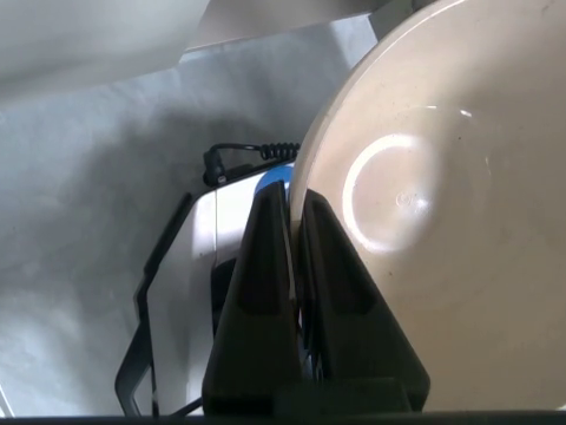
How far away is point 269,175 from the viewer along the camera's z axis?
1.632 feet

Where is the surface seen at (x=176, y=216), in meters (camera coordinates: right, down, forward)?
(-0.137, 0.005, 0.485)

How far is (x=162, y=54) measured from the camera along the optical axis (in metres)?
0.499

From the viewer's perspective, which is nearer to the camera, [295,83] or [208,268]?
[208,268]

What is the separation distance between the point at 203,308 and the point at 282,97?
44.6 centimetres

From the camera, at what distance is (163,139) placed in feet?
2.167

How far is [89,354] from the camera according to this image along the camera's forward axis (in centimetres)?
66.6

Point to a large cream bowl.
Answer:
(475, 188)

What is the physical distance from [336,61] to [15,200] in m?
0.635

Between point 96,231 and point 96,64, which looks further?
point 96,231

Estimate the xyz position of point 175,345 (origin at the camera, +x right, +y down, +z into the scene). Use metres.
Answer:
(-0.140, 0.172, 0.487)

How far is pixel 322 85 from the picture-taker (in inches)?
30.75

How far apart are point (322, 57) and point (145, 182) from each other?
42.4 centimetres

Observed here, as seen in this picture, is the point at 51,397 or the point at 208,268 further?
the point at 51,397

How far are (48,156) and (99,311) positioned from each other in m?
0.278

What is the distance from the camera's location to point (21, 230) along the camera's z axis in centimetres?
58.0

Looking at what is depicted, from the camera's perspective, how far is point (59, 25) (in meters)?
0.296

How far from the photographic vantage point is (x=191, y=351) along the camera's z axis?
49.4cm
